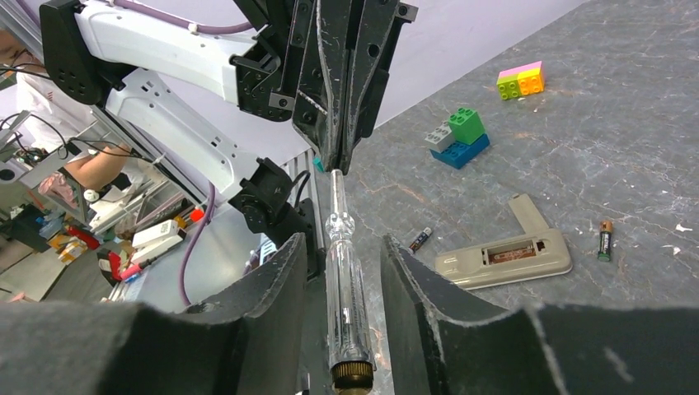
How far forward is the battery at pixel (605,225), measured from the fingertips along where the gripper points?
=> The forward offset of the battery at pixel (605,225) from the gripper's fingertips along the tool axis is 11.5 centimeters.
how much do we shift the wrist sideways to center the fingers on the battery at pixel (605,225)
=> The horizontal offset in the image from the tool tip to the battery at pixel (605,225) is 25.1 centimeters to the right.
